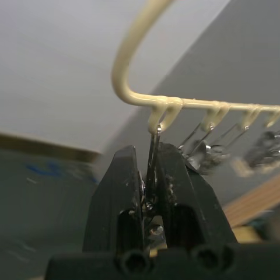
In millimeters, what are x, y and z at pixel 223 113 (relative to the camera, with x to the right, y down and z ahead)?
(45, -14, 125)

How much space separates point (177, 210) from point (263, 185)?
50.4 cm

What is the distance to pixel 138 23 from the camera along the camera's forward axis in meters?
0.08

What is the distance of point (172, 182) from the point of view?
0.232 ft

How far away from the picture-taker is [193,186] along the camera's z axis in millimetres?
70

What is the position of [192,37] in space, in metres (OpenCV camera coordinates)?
(0.203, -0.399, 0.894)

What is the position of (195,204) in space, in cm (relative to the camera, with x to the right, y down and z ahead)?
(1.5, 1.8, 6.5)

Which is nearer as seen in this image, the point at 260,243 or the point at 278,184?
the point at 260,243

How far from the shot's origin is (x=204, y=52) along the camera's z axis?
0.86 meters

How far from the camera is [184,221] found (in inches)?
2.61

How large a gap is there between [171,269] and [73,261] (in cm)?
2.4

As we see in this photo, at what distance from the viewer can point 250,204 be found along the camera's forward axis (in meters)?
0.50

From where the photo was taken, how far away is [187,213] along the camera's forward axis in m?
0.07

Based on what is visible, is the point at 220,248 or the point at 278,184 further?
the point at 278,184

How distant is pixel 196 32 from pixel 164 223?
0.95 metres

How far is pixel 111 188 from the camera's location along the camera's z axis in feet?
0.24

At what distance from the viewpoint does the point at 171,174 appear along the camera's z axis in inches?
2.90

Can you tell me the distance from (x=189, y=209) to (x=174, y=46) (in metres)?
0.92

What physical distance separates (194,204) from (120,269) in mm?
26
